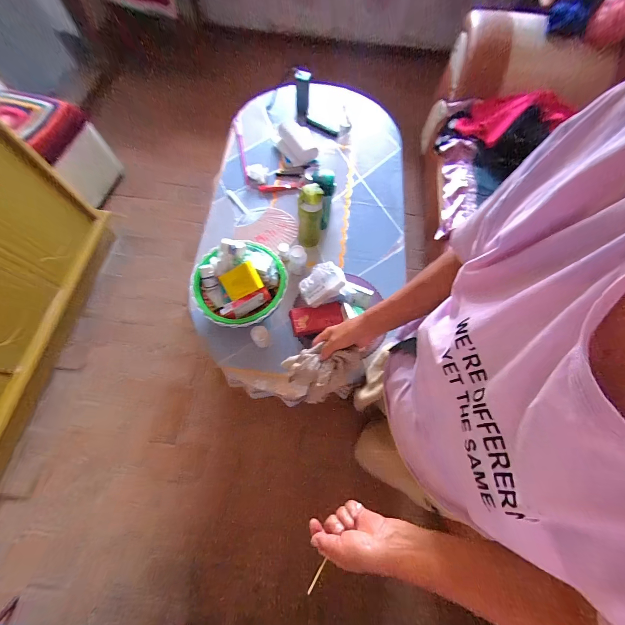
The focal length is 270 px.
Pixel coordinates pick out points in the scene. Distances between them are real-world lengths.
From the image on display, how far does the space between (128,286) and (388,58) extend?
2116mm

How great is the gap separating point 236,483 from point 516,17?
7.834ft

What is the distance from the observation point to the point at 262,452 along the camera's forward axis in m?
1.130

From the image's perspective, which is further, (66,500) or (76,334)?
(76,334)

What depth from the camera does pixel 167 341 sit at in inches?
50.31

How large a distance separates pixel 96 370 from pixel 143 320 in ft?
0.938

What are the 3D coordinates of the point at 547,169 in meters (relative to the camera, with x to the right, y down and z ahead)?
(0.175, -0.107, 0.203)

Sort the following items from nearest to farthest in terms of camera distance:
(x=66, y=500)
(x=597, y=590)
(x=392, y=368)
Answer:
1. (x=597, y=590)
2. (x=392, y=368)
3. (x=66, y=500)

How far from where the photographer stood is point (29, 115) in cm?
124.3

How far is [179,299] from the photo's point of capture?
1366mm

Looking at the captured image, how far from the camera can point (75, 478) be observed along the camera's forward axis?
109.4cm

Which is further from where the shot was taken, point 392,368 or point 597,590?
point 392,368

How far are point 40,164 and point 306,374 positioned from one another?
1.310 metres

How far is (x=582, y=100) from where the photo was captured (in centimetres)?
113.8

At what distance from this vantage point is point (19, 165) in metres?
0.967

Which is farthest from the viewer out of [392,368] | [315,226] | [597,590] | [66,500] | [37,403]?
[37,403]

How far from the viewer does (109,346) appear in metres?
1.247

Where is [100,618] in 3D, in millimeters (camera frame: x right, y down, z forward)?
(-735, 1061, 941)

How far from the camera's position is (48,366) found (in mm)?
1184

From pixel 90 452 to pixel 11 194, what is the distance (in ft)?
3.391

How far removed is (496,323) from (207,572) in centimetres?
122.9

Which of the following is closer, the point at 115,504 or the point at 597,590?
the point at 597,590

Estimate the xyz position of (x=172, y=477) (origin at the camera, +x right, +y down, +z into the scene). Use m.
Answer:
(-0.561, 0.661, 1.086)
